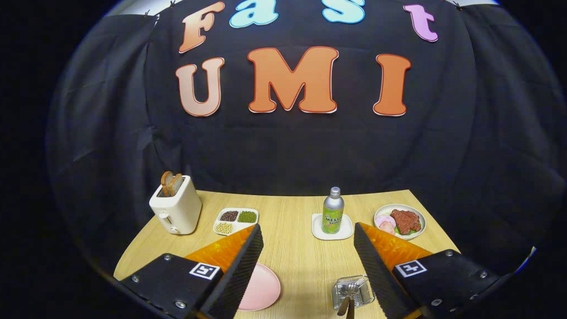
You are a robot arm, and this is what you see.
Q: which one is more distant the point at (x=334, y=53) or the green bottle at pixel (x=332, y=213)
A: point at (x=334, y=53)
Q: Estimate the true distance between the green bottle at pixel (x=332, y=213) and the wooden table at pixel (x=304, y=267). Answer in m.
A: 0.200
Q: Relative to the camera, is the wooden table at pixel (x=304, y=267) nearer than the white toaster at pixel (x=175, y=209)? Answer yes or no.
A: Yes
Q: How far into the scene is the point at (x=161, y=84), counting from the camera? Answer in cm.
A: 77.5
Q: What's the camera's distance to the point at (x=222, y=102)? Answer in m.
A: 0.757
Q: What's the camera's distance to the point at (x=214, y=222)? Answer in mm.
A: 610
